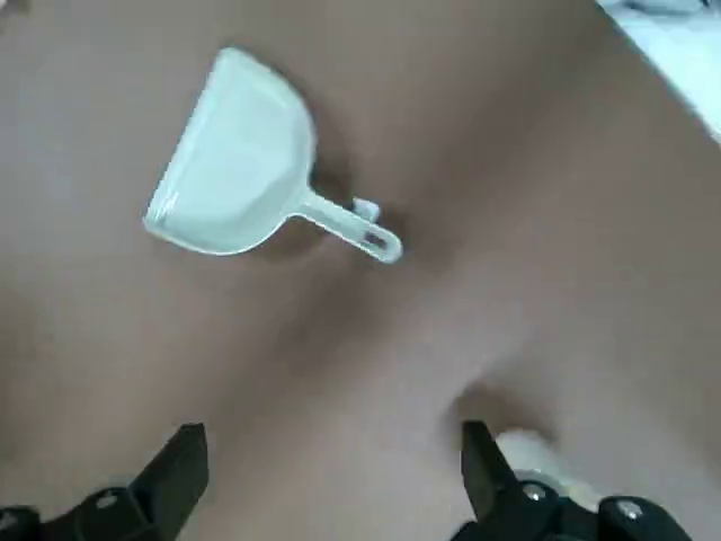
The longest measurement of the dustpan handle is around 12 centimeters.
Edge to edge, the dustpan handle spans 3 centimeters.
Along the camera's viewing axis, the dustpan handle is 48 centimeters out.
